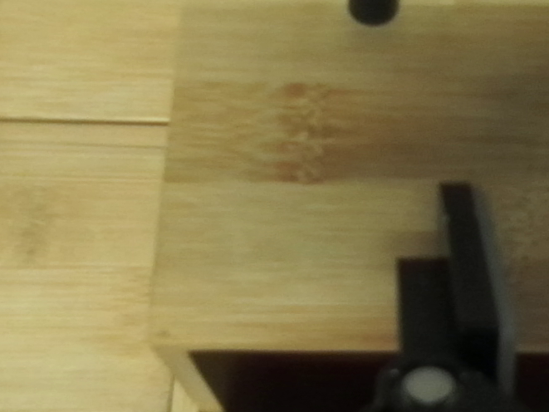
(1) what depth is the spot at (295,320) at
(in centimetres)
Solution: 15.8 centimetres
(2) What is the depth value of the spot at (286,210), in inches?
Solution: 6.6 inches
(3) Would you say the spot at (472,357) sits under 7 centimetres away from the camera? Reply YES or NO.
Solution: NO
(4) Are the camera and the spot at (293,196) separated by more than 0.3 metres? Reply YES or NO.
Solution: NO
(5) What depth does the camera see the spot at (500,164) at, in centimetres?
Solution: 16.8 centimetres
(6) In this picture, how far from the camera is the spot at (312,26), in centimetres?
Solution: 18.3 centimetres
